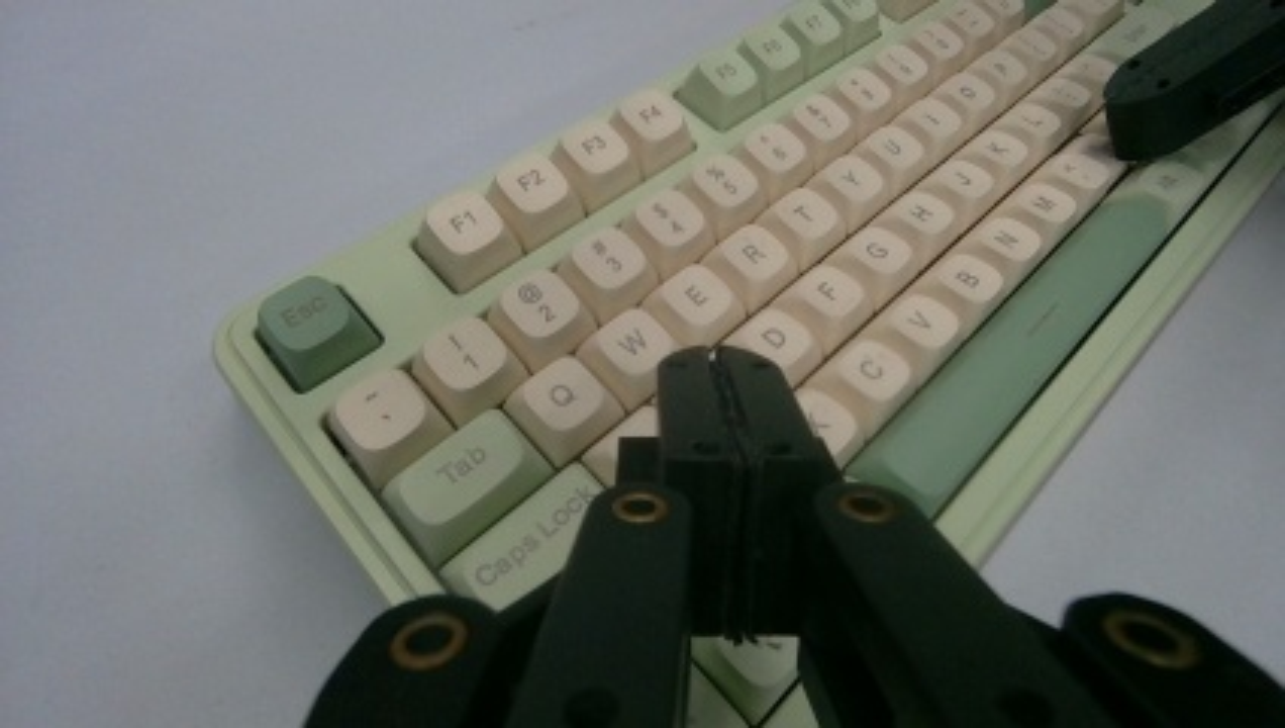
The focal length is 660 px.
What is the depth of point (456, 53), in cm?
24.1
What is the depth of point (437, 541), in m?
0.115
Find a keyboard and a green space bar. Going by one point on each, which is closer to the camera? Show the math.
Keyboard: at (850, 204), depth ≈ 16.3 cm
Green space bar: at (925, 450), depth ≈ 12.9 cm
Comparison: 12.9 < 16.3
Answer: green space bar
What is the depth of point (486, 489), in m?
0.118
